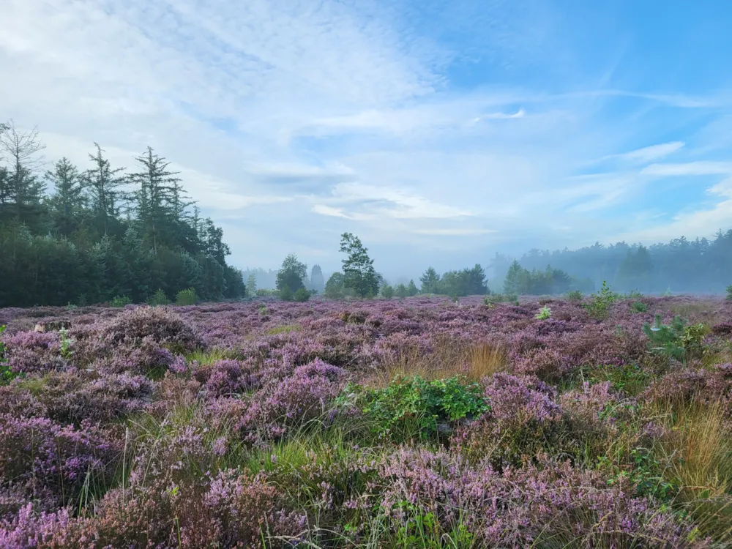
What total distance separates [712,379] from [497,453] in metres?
3.42

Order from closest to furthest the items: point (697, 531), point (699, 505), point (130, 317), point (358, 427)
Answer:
point (697, 531) < point (699, 505) < point (358, 427) < point (130, 317)

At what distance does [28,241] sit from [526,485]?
34436mm

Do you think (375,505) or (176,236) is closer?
(375,505)

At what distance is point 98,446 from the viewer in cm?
304

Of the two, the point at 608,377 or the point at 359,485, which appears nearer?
the point at 359,485

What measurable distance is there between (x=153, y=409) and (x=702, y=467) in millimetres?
4884

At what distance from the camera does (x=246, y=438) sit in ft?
11.2

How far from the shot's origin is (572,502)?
83.5 inches

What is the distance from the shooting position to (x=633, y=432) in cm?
309

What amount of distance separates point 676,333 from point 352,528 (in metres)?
7.18

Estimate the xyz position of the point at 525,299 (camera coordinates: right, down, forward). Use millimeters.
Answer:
(15754, 2488, 37188)

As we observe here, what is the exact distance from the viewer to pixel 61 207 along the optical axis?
43.8 metres

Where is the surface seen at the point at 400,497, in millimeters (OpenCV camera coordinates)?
(208, 1331, 2254)

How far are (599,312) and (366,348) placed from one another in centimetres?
1061

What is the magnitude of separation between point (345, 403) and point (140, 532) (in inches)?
90.0

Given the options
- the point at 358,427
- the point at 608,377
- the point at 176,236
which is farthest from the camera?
the point at 176,236

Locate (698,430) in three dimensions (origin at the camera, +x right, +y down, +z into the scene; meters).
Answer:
(2.77, 1.30, 3.14)

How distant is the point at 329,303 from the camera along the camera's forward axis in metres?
30.4

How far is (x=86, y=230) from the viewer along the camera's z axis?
36469mm

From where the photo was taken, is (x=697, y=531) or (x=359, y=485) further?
(x=359, y=485)

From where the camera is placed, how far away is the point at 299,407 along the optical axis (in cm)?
407

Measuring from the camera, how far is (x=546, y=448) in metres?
2.95
